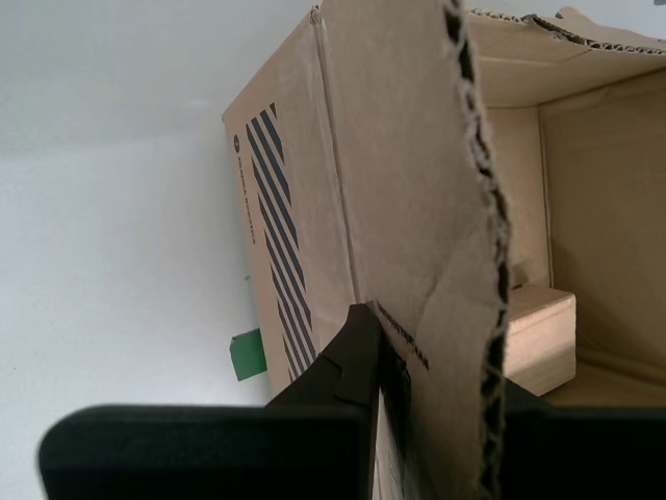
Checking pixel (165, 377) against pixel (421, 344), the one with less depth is pixel (421, 344).
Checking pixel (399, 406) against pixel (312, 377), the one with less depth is pixel (312, 377).
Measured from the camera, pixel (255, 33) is 8.7 inches away.
